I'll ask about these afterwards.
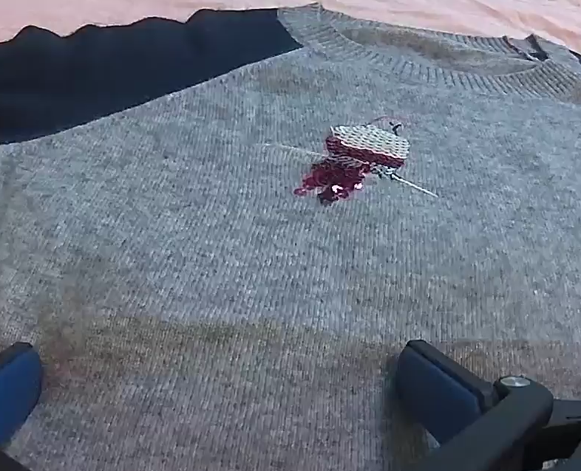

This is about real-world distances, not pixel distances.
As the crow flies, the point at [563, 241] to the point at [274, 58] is 16.2cm.
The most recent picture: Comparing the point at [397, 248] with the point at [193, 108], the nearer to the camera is the point at [397, 248].
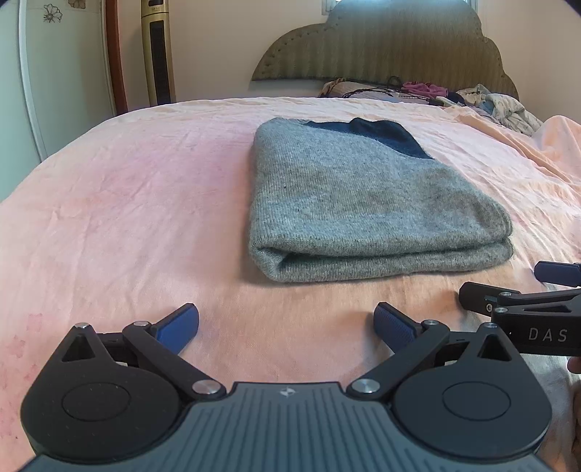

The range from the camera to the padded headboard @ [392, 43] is 115.1cm.
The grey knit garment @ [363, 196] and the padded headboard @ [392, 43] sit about 154.7cm from each other.
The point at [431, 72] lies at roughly 126.6cm from the camera.
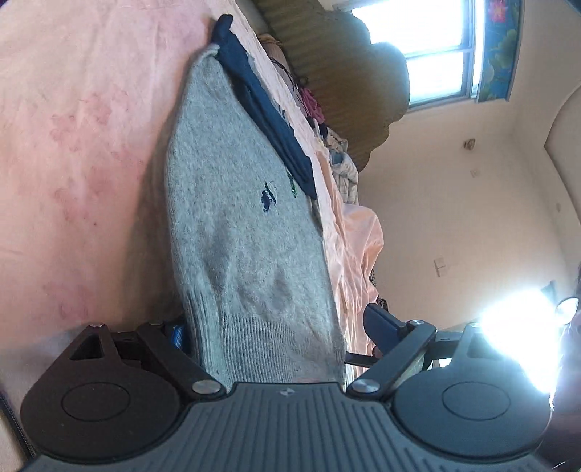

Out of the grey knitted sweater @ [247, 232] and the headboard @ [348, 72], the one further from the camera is the headboard.
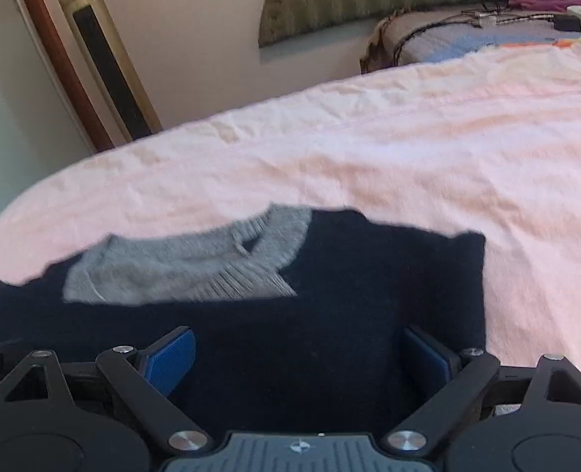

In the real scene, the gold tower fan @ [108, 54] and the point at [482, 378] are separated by 122.6cm, point to point.
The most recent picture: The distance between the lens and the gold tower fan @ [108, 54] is 95.9cm.
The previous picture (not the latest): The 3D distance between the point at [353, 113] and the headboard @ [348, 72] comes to 38.7cm.
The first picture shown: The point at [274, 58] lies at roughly 26.4cm from the camera.
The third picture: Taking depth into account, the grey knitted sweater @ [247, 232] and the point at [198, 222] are 8.3cm apart.
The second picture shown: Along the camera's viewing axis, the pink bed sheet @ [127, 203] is 24.0cm out.
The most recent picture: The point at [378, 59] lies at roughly 93.6cm from the camera.
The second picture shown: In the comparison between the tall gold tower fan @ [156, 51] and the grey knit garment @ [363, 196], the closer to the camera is the grey knit garment.
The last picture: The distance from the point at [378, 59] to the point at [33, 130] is 116.0cm.
